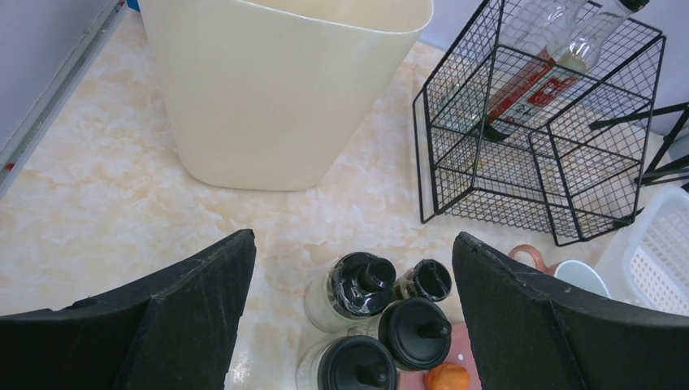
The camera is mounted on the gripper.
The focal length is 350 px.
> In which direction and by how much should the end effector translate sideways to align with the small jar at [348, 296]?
0.2 centimeters to the left or so.
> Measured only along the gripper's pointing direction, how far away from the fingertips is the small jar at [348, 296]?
The small jar at [348, 296] is 4.6 centimeters ahead.
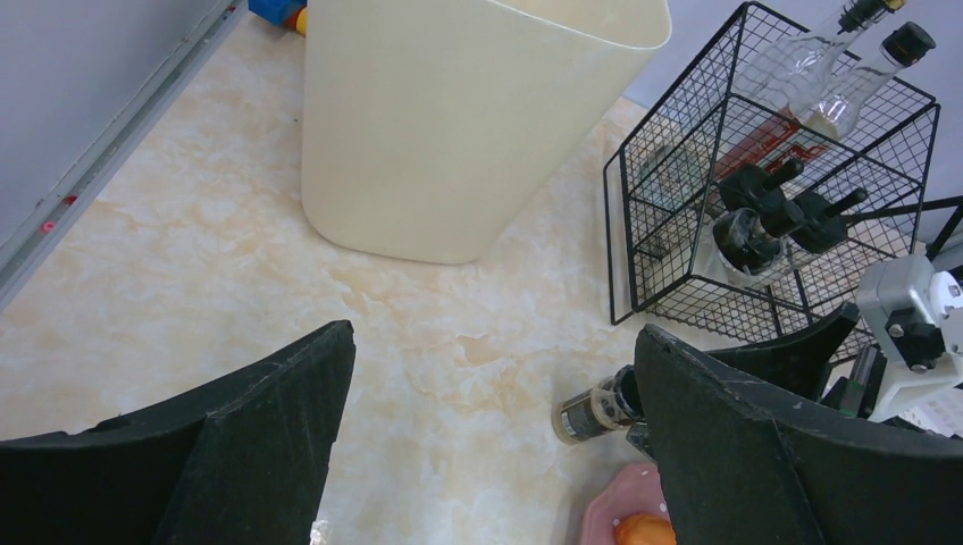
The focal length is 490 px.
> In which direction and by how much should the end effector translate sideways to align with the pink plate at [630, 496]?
11.8 centimeters to the right or so.
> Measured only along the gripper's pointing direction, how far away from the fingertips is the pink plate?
The pink plate is 3.9 centimeters ahead.
